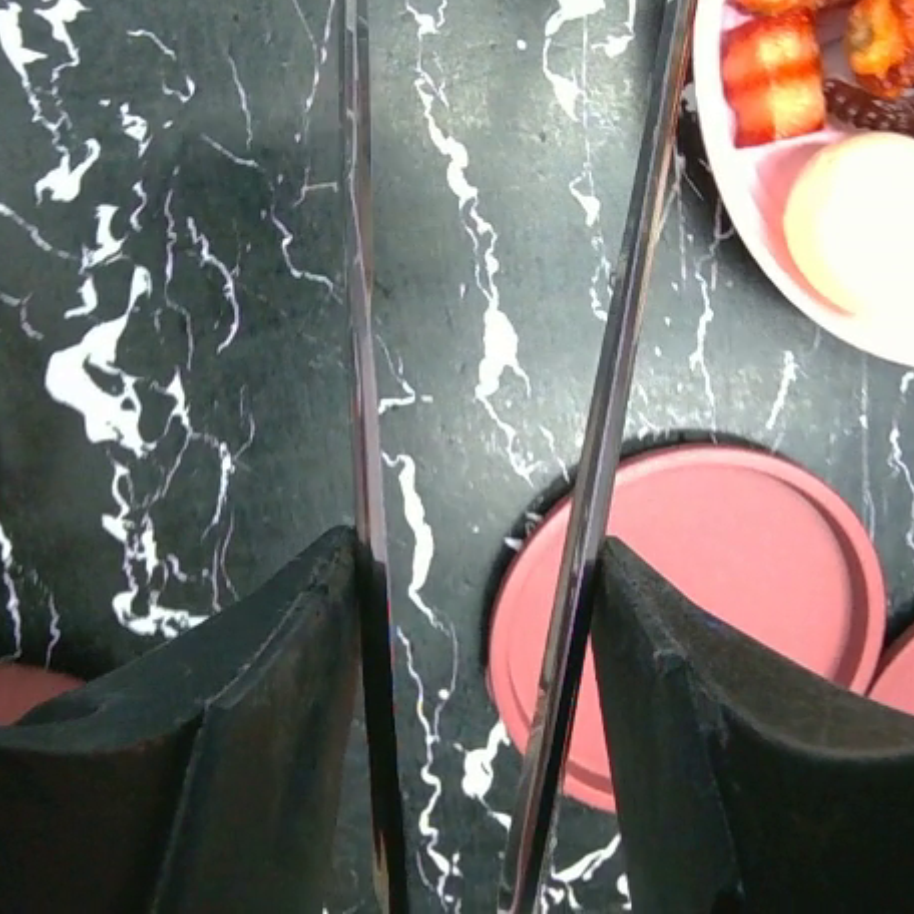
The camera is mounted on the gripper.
<question>Judging by the image, how wide do you think the orange-red food at pixel (770, 53) is? A rough figure will do.</question>
<answer>3 centimeters.</answer>
<question>Let me know the depth of the orange-red food at pixel (770, 53). A rough figure will do.</question>
<answer>24 centimeters.</answer>
